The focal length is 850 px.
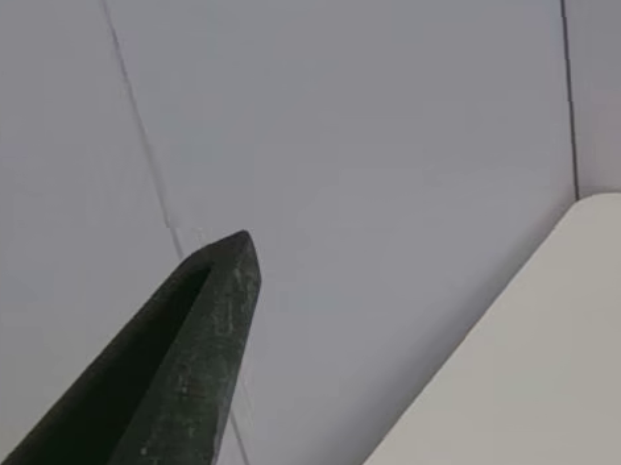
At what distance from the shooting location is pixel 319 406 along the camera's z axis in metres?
0.408

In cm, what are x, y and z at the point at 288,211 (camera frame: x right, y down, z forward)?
(-0.7, -0.9, 38.0)

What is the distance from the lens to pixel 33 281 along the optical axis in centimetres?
28.4

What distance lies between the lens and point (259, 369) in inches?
14.56

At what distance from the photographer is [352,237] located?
420 millimetres

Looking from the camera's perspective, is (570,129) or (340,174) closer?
(340,174)

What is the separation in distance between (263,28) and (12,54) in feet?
0.365

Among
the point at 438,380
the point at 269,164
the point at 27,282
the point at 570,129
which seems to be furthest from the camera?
the point at 570,129

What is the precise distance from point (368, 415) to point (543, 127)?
27.5 centimetres

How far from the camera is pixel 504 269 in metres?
0.571

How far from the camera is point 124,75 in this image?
307 mm

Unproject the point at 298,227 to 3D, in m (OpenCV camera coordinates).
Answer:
(-0.003, -0.002, 0.385)

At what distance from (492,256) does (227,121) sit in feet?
0.861

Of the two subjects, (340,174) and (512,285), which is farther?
(512,285)

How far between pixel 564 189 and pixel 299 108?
339 mm

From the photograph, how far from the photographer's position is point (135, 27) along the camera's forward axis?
1.012ft

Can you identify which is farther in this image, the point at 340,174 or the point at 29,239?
the point at 340,174

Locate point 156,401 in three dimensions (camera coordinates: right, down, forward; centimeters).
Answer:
(-1.5, 1.7, 9.1)

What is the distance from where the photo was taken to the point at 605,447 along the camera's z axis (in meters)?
0.380

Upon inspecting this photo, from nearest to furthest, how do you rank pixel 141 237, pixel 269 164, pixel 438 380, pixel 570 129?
pixel 141 237 < pixel 269 164 < pixel 438 380 < pixel 570 129

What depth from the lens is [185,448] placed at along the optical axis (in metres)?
0.096

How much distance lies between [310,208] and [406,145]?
88 mm

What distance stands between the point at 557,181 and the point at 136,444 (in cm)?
58.9
